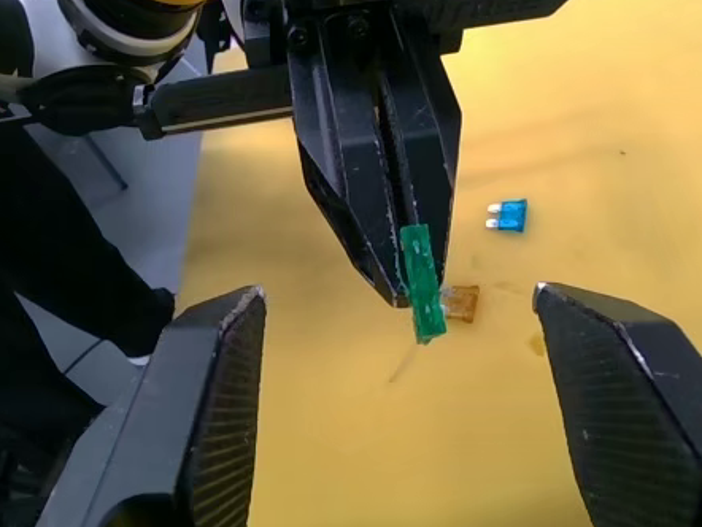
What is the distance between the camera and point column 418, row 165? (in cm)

About 12.0 cm

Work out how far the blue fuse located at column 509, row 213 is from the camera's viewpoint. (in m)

About 0.306 m

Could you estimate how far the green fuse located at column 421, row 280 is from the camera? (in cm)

About 10.3 cm

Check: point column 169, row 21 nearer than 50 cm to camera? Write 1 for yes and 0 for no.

1

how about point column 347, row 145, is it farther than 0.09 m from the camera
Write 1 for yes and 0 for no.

1

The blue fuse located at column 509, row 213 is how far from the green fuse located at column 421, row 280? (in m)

About 0.216 m

